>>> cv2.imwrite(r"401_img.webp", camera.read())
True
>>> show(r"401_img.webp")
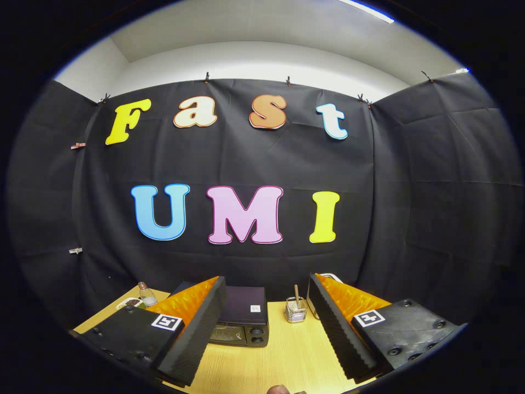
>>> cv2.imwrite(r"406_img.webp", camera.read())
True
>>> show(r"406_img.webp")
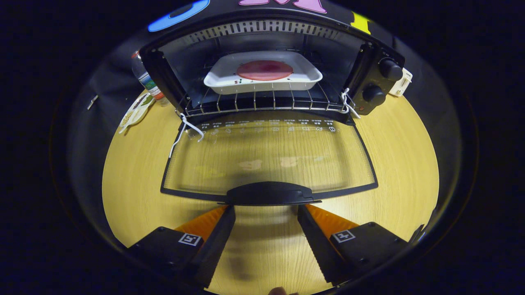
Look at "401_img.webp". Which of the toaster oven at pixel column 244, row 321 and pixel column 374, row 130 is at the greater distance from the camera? pixel column 374, row 130
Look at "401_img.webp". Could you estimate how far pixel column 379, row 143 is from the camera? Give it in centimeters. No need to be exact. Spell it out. ninety centimetres
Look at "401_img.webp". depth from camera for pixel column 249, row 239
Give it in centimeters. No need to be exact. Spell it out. eighty-three centimetres
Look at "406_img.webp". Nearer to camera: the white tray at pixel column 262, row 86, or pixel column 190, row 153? the white tray at pixel column 262, row 86
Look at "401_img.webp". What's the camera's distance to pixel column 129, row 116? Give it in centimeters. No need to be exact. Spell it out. seventy-four centimetres
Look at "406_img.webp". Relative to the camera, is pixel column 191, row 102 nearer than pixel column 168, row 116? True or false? true
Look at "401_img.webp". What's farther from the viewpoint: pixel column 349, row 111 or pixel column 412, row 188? pixel column 349, row 111
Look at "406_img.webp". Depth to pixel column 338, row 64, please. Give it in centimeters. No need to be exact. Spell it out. fourteen centimetres
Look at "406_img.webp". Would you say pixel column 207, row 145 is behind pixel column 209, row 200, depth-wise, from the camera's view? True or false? true
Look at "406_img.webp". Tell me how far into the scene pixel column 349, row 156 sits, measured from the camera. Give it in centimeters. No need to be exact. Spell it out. eighteen centimetres
